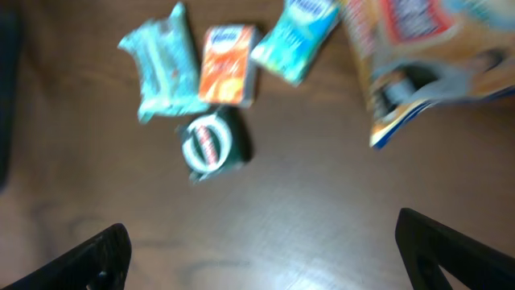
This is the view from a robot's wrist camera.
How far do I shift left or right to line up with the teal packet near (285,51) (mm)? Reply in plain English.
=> To be in line with the teal packet near (285,51), the fingertips should slide 25 mm right.
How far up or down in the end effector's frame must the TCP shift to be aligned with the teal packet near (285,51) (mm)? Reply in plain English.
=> For the arm to point straight at the teal packet near (285,51), its up/down shift in gripper coordinates is 50 mm up.
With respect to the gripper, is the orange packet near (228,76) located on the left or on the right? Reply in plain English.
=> To center on the orange packet near (228,76), the arm must translate left.
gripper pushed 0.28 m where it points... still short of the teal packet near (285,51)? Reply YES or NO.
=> NO
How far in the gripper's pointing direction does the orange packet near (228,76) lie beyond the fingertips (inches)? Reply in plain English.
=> The approach-axis offset between the TCP and the orange packet near (228,76) is 7.1 in.
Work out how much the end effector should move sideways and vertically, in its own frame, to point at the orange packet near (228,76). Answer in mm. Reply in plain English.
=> To line the gripper up with the orange packet near (228,76) in its own frame, it should move 27 mm left and 26 mm up.
